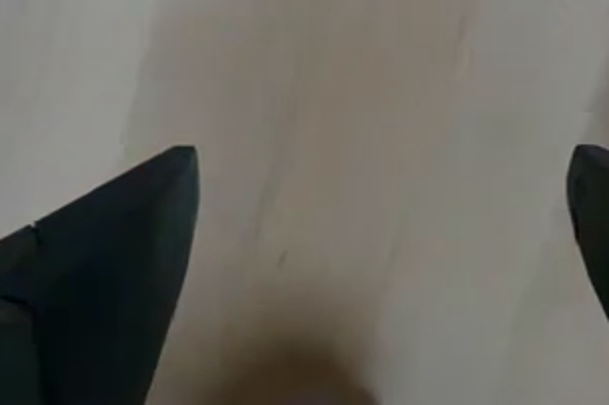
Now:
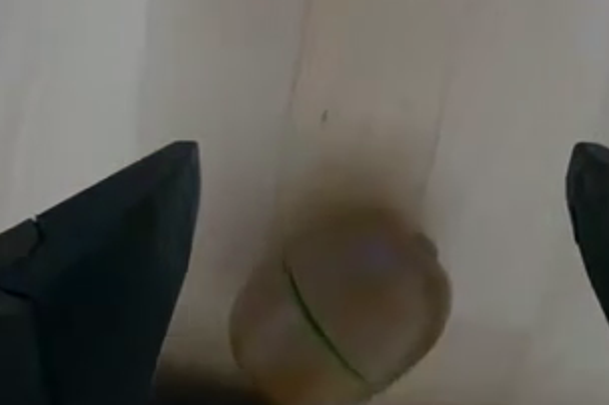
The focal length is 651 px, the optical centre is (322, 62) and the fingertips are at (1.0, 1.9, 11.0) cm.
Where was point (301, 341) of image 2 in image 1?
out of view
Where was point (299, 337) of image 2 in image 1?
out of view
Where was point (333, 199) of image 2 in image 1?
[283, 343]
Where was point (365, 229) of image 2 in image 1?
[312, 378]
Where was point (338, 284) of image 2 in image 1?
out of view
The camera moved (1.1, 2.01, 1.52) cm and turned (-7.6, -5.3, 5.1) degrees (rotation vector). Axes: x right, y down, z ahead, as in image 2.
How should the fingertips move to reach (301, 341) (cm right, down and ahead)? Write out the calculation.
Match in image 1: out of view, so can't triangulate
Depth by eye: about 18.3 cm
Right of the camera = (x - centre x) * depth / focal length = (301 - 322) * 18.3 / 651 = -0.6 cm
Down from the camera = (y - centre y) * depth / focal length = (341 - 62) * 18.3 / 651 = 7.8 cm
Offset = (right, down, depth) - fingertips = (-0.6, 7.8, 18.3) - (1.0, 1.9, 11.0) = (-1.6, 5.9, 7.3) cm
Between the fingers? no
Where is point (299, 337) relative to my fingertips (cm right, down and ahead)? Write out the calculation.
Match in image 1: out of view, so can't triangulate
Depth by eye: about 18.3 cm
Right of the camera = (x - centre x) * depth / focal length = (299 - 322) * 18.3 / 651 = -0.6 cm
Down from the camera = (y - centre y) * depth / focal length = (337 - 62) * 18.3 / 651 = 7.7 cm
Offset = (right, down, depth) - fingertips = (-0.6, 7.7, 18.3) - (1.0, 1.9, 11.0) = (-1.6, 5.8, 7.3) cm
Between the fingers? no
